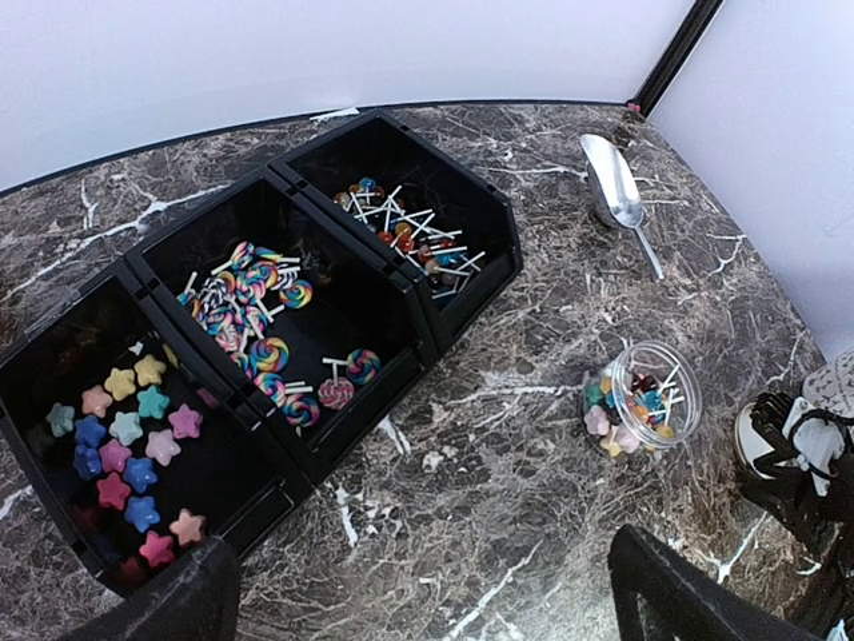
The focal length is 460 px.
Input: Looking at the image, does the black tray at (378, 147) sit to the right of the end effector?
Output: no
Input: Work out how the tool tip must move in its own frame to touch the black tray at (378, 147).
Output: 0.037 m left, then 0.072 m up, then 0.344 m forward
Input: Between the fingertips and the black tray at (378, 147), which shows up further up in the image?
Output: the black tray at (378, 147)
